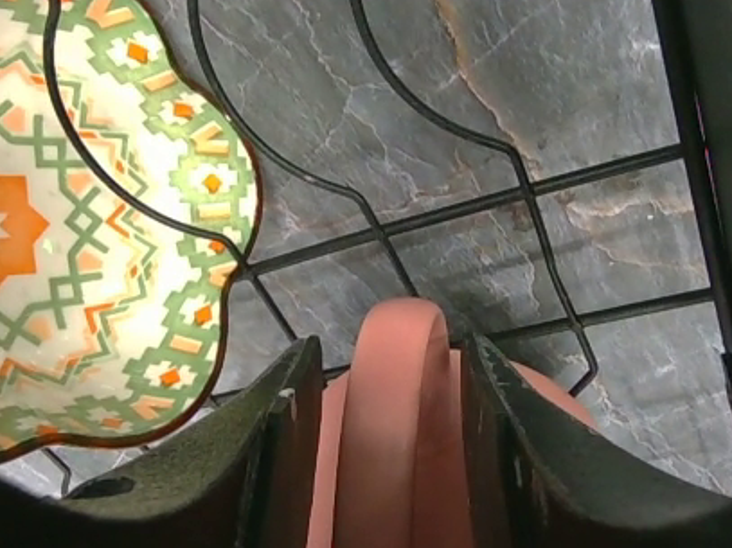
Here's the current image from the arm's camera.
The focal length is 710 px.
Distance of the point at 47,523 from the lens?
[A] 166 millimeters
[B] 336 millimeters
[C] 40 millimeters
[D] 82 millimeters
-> C
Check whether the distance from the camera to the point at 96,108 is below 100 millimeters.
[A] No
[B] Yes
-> A
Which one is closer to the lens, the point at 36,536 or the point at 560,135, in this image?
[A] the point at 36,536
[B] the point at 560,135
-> A
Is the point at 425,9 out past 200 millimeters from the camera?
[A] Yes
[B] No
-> B
